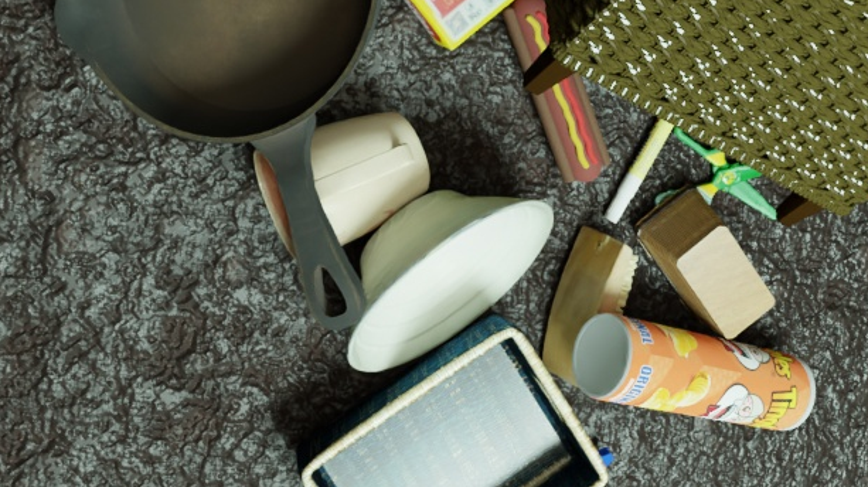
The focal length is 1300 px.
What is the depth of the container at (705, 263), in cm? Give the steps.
Edge pixels: (661, 205), (752, 324)
Real size across the view ~ 11.8 cm
Size in the image = sqrt((752 - 661)**2 + (324 - 205)**2) = 150 px
Distance = focal length * real size / size in the image = 1300 * 11.8 / 150 = 102.3 cm
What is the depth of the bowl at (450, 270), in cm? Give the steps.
Edge pixels: (353, 368), (545, 202)
Real size across the view ~ 18.1 cm
Size in the image = sqrt((545 - 353)**2 + (368 - 202)**2) = 254 px
Distance = focal length * real size / size in the image = 1300 * 18.1 / 254 = 92.6 cm
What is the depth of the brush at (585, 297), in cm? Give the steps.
Edge pixels: (615, 237), (557, 376)
Real size across the view ~ 11.6 cm
Size in the image = sqrt((615 - 557)**2 + (376 - 237)**2) = 151 px
Distance = focal length * real size / size in the image = 1300 * 11.6 / 151 = 99.9 cm
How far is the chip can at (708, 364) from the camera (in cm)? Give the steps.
Edge pixels: (573, 350), (815, 398)
Real size across the view ~ 19.1 cm
Size in the image = sqrt((815 - 573)**2 + (398 - 350)**2) = 247 px
Distance = focal length * real size / size in the image = 1300 * 19.1 / 247 = 100.5 cm
